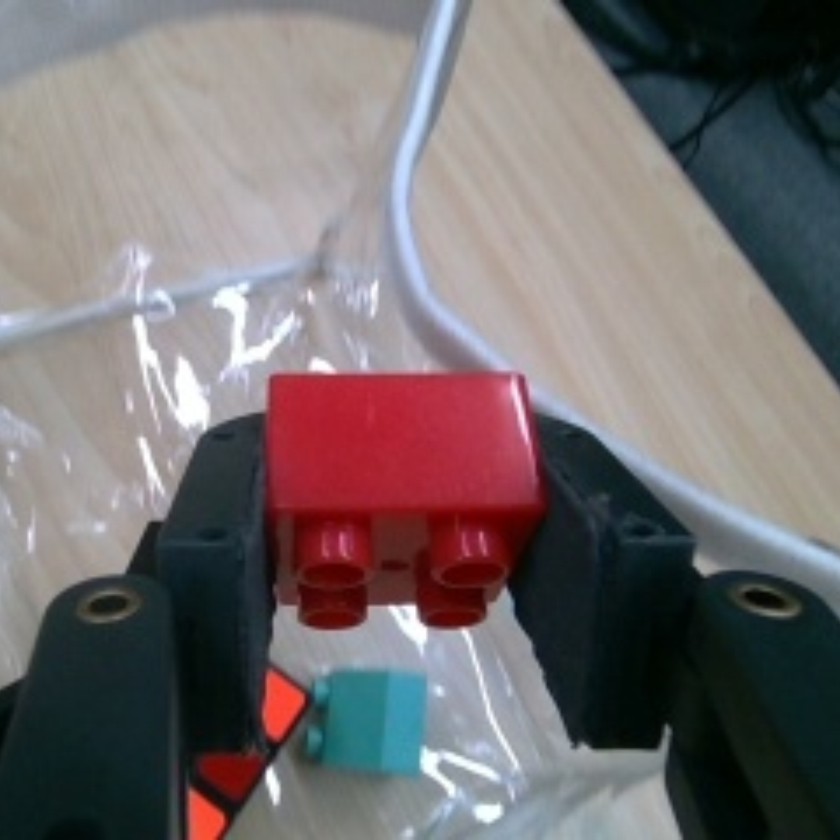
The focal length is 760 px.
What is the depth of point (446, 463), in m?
0.080
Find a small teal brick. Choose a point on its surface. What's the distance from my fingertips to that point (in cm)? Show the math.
Where the fingertips would meet: pixel (388, 464), depth ≈ 11.2 cm
Small teal brick: pixel (369, 733), depth ≈ 24.1 cm
Ahead = object depth − fingertip depth = 24.1 − 11.2 = 12.9 cm
Right of the fingertips ≈ 0.4 cm
Down from the fingertips ≈ 9.3 cm
Straight-line distance = √(ahead² + right² + down²) = √(12.9² + 0.4² + 9.3²) = 15.9 cm
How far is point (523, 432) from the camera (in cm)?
8.2
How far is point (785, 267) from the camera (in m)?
1.335
